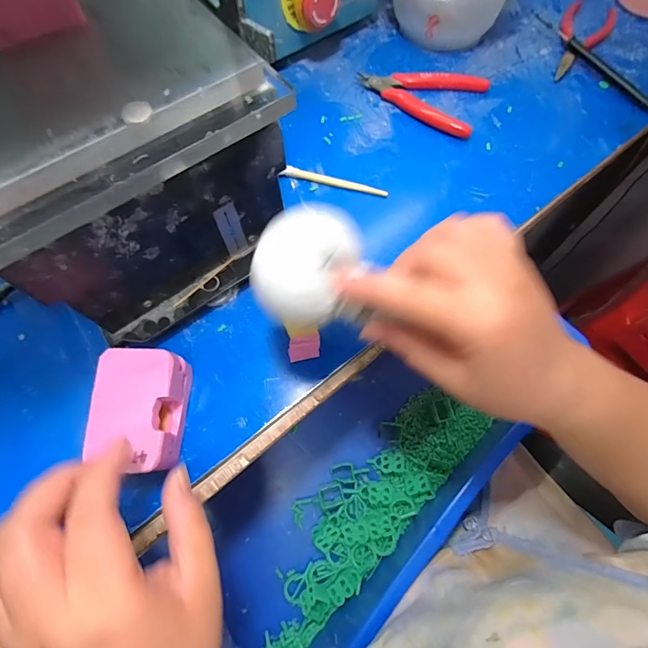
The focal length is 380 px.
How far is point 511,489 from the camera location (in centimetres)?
37.5

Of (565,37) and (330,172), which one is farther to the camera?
(565,37)

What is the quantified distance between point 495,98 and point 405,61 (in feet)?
0.329

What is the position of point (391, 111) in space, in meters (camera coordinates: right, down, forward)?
(0.065, -0.203, 0.358)

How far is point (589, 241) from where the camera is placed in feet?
3.092

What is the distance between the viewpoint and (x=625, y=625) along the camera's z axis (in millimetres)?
167

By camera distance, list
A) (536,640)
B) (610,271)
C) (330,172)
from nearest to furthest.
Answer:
(536,640), (330,172), (610,271)

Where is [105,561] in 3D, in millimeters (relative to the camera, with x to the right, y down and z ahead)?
(-87, 95, 155)

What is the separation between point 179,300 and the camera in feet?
0.903

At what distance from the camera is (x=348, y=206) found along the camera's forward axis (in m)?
0.319

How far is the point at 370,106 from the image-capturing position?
0.363 m

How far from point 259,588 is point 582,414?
31.5 cm

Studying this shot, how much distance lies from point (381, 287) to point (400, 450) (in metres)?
0.244

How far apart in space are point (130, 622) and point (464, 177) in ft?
1.176

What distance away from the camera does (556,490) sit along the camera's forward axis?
0.373 m

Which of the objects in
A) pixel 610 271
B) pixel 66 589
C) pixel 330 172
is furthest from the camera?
pixel 610 271

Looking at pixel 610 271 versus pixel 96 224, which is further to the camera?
pixel 610 271

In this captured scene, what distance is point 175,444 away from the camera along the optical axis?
0.787 ft

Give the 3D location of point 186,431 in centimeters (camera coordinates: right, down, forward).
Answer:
(-9.0, 7.1, 25.4)

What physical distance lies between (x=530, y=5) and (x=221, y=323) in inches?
19.28

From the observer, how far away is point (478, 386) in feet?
0.607

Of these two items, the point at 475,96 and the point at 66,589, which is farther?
the point at 475,96

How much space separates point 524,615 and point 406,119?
380 mm
